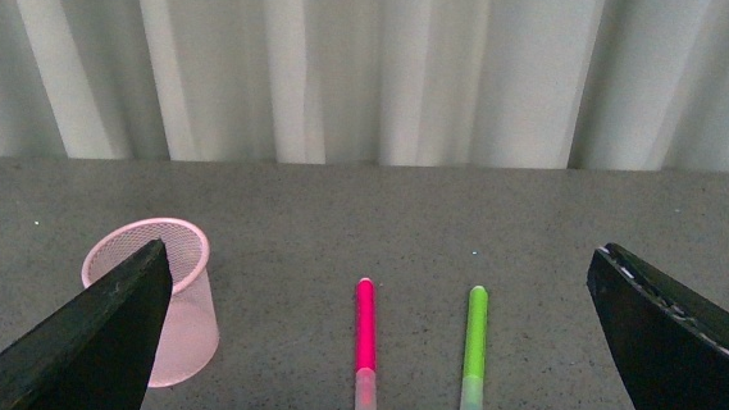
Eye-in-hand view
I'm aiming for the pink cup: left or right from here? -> left
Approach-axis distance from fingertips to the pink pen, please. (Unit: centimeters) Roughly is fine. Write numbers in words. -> eighteen centimetres
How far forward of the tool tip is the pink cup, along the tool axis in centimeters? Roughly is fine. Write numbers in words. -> seventeen centimetres
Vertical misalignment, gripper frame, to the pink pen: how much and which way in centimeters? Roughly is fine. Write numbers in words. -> twenty-eight centimetres down
